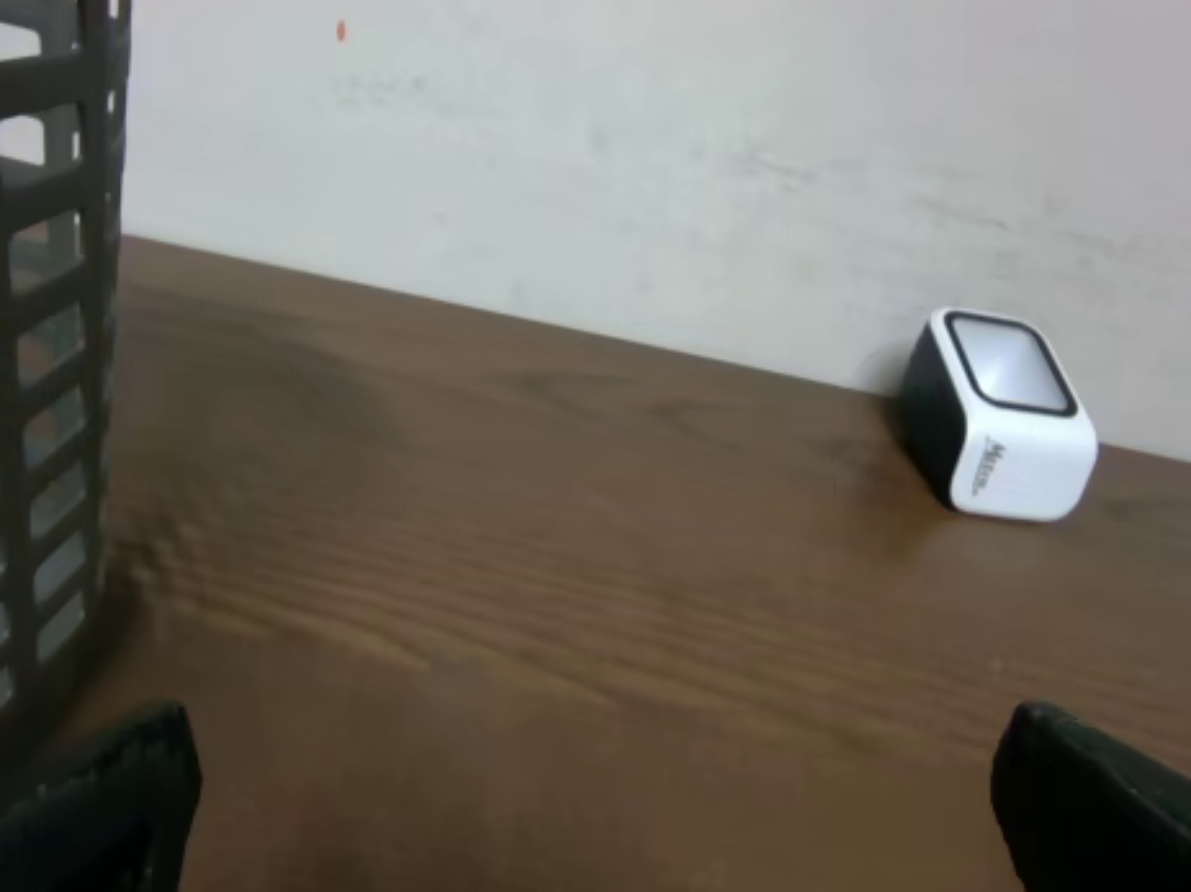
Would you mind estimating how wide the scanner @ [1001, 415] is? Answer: Roughly 13.3cm.
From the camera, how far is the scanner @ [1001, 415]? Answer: Maybe 48.1cm.
